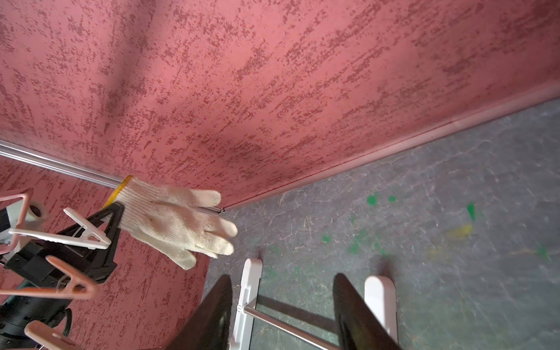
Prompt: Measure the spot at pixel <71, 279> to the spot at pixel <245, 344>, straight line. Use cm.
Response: 45.3 cm

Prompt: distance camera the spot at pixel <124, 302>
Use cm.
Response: 71.4 cm

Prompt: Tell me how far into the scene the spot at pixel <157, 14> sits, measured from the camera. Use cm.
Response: 25.5 cm

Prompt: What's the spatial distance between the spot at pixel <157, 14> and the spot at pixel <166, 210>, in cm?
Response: 25.8 cm

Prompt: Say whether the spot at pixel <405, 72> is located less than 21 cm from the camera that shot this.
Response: nope

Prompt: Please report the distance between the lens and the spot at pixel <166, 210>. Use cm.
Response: 33.6 cm

